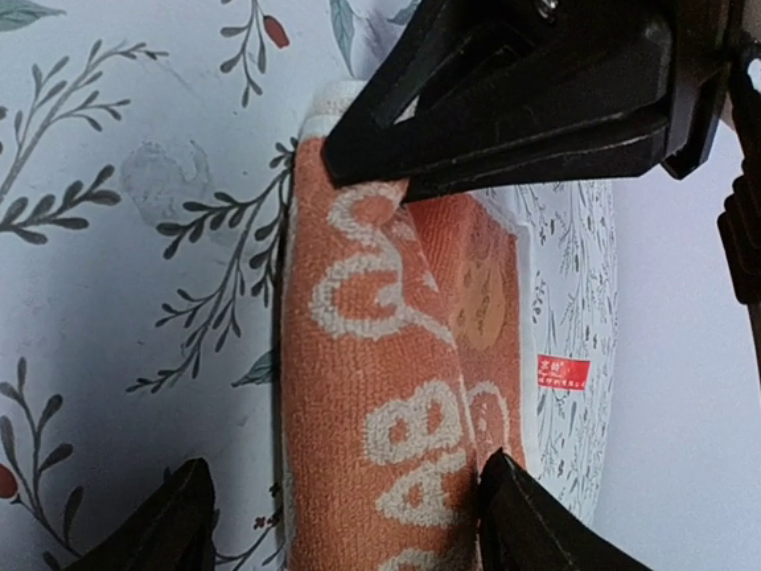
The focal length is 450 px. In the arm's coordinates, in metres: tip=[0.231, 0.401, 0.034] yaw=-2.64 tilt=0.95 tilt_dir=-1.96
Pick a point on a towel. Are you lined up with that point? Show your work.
Towel: at (410, 372)
Going straight down, the gripper lands at: (346, 480)
Gap right in the picture: about 0.007 m
Gap up in the picture: about 0.026 m
Picture right, in the arm's axes = (cos(yaw), sin(yaw)) = (cos(-2.64), sin(-2.64)) = (-0.877, -0.481)
Picture up, in the arm's axes = (-sin(yaw), cos(yaw)) = (0.481, -0.877)
Move = gap right * picture right + gap up * picture up = 0.007 * (-0.877, -0.481) + 0.026 * (0.481, -0.877) = (0.006, -0.026) m
Target = tip + move = (0.231, 0.401) + (0.006, -0.026) = (0.237, 0.375) m
Distance to move = sqrt(0.006^2 + (-0.026)^2) = 0.027 m
Lined up (within 0.02 m)? 0.027 >= 0.02, so no
